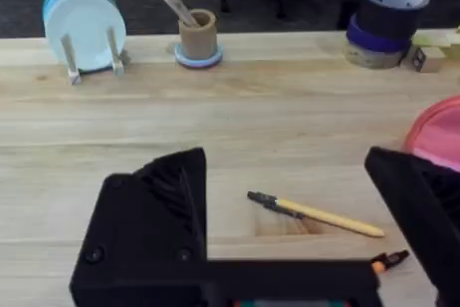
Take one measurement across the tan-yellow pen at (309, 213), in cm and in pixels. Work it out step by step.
Real size ~ 14.5 cm
Endpoints: (247, 196), (383, 235)
Size in pixels = sqrt((383 - 247)**2 + (235 - 196)**2) = 141 px
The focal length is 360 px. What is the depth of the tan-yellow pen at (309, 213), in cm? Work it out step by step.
Distance from the camera = focal length * real size / size in pixels = 360 * 14.5 / 141 = 37.0 cm
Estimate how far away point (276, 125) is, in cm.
49.7
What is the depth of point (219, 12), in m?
2.560
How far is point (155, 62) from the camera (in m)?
0.605
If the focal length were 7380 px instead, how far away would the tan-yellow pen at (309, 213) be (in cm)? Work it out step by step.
Distance from the camera = focal length * real size / size in pixels = 7380 * 14.5 / 141 = 758.9 cm
